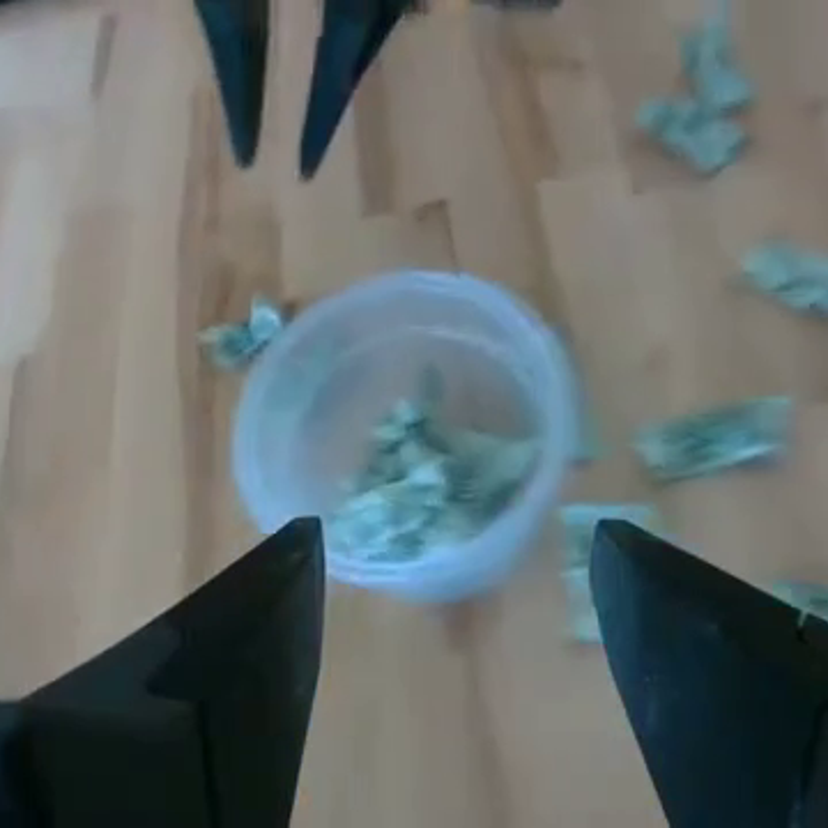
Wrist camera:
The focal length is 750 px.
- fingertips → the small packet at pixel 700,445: 20.6 cm
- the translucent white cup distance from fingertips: 16.2 cm
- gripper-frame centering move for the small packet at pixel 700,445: 10.7 cm to the right, 5.0 cm down
